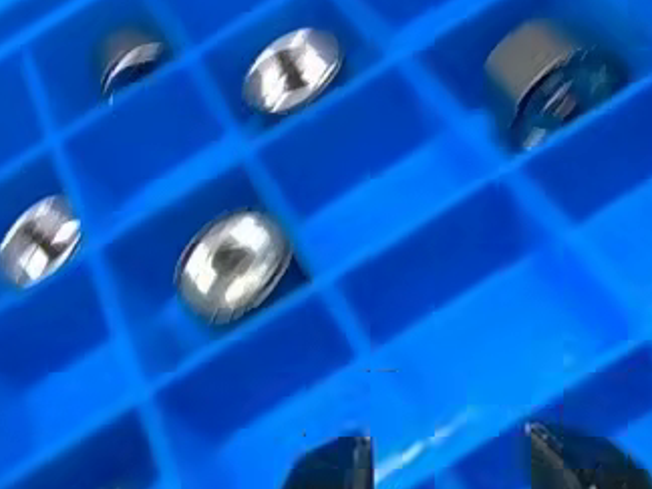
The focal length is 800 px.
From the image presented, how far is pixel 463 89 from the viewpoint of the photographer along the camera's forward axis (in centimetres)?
23.9

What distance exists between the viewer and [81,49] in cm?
29.4

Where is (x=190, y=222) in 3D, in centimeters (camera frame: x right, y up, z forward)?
(-3.9, 0.6, 23.3)

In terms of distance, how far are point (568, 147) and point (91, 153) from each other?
0.15 meters

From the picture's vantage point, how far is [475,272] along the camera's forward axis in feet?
0.69

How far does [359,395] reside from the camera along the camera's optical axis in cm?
20.5

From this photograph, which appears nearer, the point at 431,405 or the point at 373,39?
the point at 431,405

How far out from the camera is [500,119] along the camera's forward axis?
224 millimetres

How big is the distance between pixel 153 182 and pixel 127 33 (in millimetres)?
54

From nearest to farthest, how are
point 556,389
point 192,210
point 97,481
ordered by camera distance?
point 556,389 < point 97,481 < point 192,210

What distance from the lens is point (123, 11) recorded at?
292 millimetres

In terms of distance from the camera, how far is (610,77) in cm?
21.4

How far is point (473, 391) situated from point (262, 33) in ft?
0.45

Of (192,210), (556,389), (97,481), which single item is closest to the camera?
(556,389)

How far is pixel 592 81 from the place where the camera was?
212mm

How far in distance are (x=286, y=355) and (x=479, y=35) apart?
108mm

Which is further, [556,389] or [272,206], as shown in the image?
[272,206]

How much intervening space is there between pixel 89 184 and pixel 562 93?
0.492 ft

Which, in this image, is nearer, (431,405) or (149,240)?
(431,405)

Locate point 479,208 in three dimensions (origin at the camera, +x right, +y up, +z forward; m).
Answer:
(0.039, 0.009, 0.199)

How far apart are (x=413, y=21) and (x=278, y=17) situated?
0.05 metres

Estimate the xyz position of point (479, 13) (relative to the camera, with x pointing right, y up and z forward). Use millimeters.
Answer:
(44, 65, 230)

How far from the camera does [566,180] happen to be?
0.20 m
